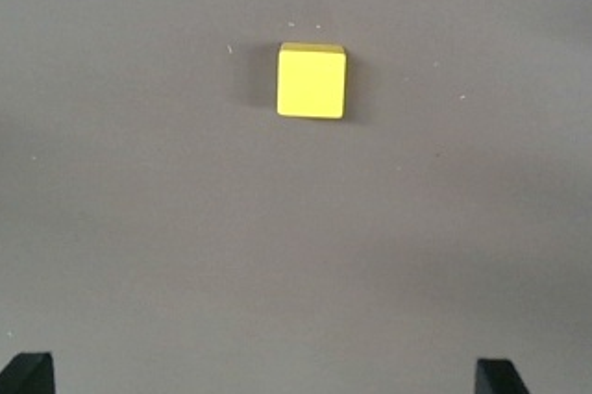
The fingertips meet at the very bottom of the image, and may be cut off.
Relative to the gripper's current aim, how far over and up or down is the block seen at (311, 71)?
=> right: 0.9 cm, up: 4.9 cm
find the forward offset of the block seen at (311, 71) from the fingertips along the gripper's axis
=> about 37.8 cm
